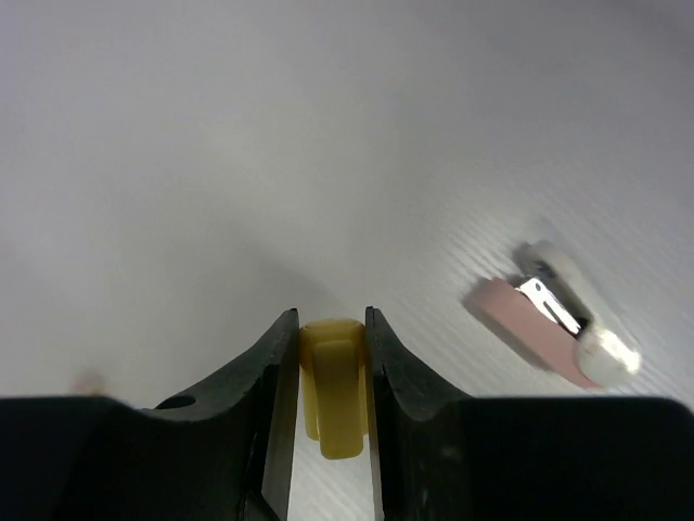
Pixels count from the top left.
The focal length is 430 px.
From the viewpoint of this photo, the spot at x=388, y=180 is 226 mm away.
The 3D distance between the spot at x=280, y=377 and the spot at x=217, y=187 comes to 167 mm.
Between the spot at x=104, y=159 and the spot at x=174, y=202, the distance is 51 mm.
